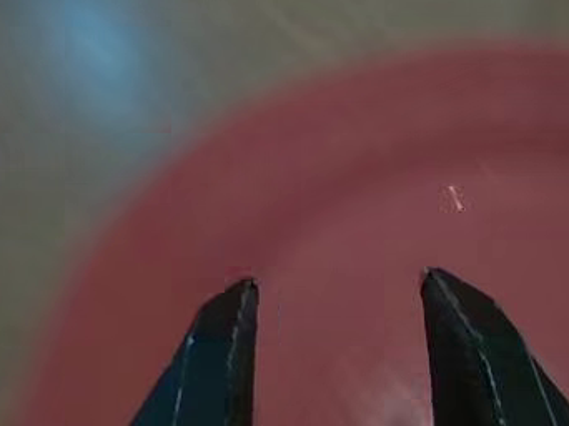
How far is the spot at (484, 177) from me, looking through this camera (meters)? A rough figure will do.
0.17 m.

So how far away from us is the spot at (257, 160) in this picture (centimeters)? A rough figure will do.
17 cm.

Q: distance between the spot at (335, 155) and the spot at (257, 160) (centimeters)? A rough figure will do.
2 cm.

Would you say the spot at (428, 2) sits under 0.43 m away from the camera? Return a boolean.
True

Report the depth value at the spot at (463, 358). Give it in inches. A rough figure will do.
3 in.

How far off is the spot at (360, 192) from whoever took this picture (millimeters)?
165 mm.

